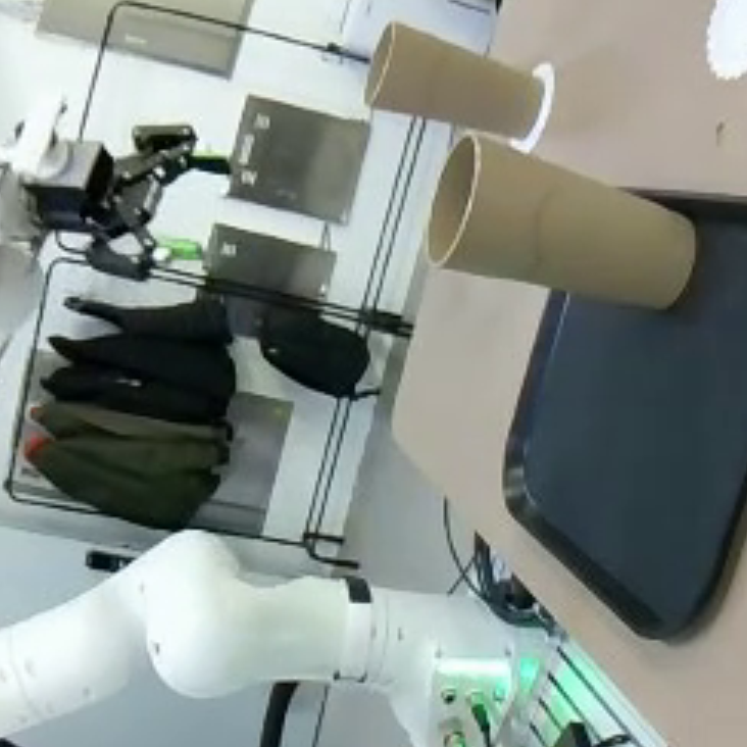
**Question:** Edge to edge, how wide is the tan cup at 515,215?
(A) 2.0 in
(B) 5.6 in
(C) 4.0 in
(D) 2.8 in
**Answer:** (D) 2.8 in

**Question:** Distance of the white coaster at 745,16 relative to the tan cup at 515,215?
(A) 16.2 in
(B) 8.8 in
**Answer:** (B) 8.8 in

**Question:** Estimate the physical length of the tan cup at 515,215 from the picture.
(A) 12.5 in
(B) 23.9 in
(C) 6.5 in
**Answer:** (C) 6.5 in

